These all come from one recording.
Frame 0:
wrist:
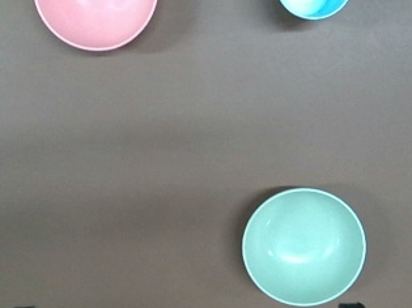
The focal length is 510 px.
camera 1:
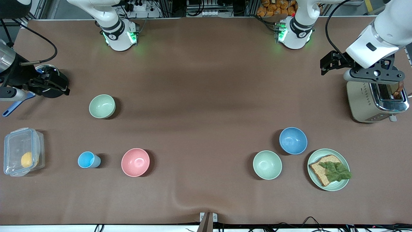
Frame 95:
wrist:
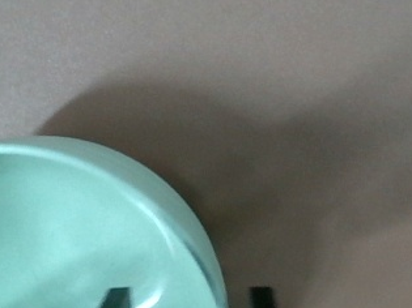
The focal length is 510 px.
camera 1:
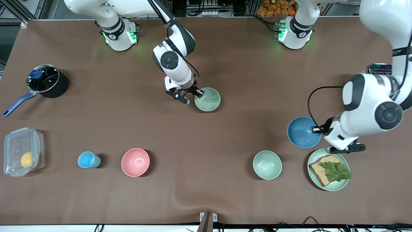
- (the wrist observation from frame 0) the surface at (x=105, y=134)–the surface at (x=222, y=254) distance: 8 in
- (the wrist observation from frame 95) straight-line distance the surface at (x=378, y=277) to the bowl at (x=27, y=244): 5 in
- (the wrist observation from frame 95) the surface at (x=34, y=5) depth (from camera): 7 in
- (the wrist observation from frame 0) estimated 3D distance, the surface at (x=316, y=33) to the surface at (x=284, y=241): 10 in
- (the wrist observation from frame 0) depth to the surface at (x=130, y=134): 24 in
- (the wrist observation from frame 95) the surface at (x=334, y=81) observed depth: 7 in
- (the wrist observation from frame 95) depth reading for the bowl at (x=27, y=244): 8 in
